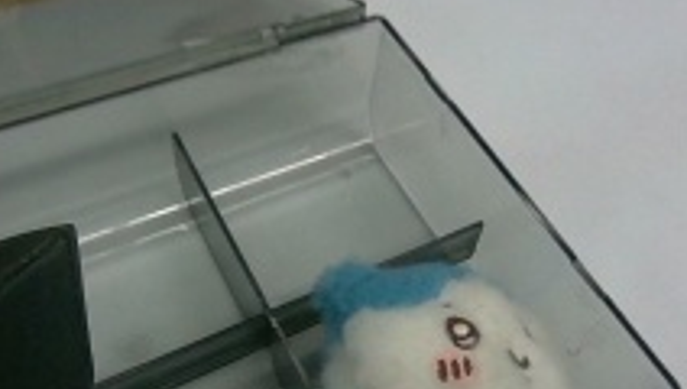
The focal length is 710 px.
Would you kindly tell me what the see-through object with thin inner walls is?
It is a clear plastic box with dividers.

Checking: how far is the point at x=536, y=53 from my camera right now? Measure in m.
approximately 0.261 metres

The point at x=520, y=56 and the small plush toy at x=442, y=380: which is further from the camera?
the point at x=520, y=56

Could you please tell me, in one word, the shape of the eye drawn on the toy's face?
Round

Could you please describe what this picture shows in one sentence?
A fuzzy white and blue toy with a drawn-on face sits at a clear, grey-tinted plastic box with dividers, on a pale surface.

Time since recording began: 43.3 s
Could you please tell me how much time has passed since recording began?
43.3 seconds

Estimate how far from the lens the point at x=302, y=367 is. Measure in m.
approximately 0.159 metres

